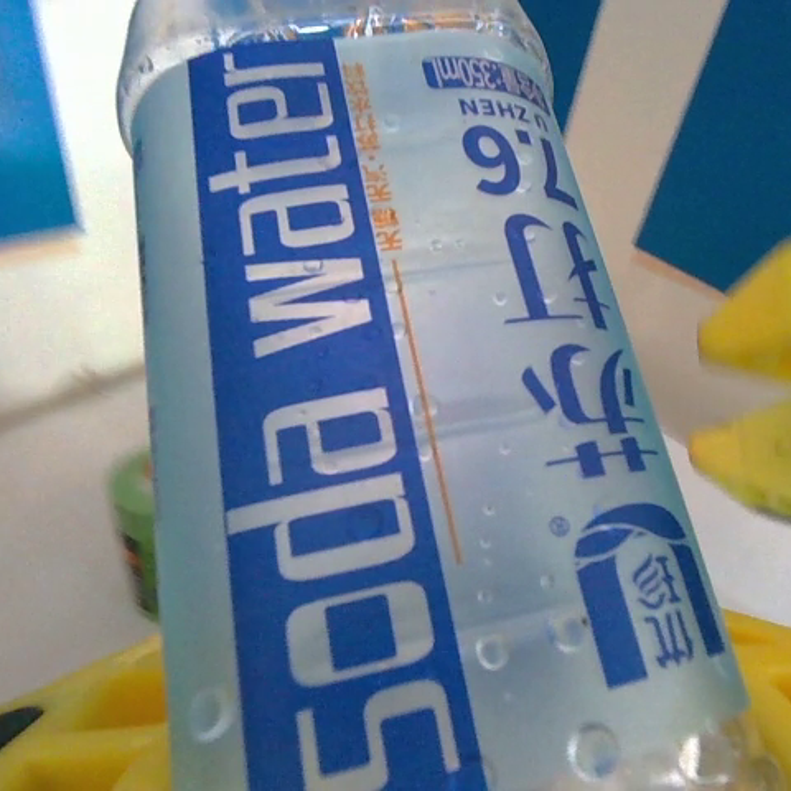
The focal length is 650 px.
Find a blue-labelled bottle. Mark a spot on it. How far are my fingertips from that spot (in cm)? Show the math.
Where the fingertips would meet: pixel (499, 635), depth: about 9.4 cm
Blue-labelled bottle: pixel (434, 577), depth: about 5.5 cm
Ahead = object depth - fingertip depth = 5.5 - 9.4 = -3.9 cm
Right of the fingertips: about -0.6 cm
Down from the fingertips: about -1.9 cm
Total distance = sqrt(ahead^2 + right^2 + down^2) = sqrt((-3.9)^2 + (-0.6)^2 + (-1.9)^2) = 4.4 cm
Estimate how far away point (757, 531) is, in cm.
56.1
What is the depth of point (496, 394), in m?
0.063
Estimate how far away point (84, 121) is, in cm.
43.8
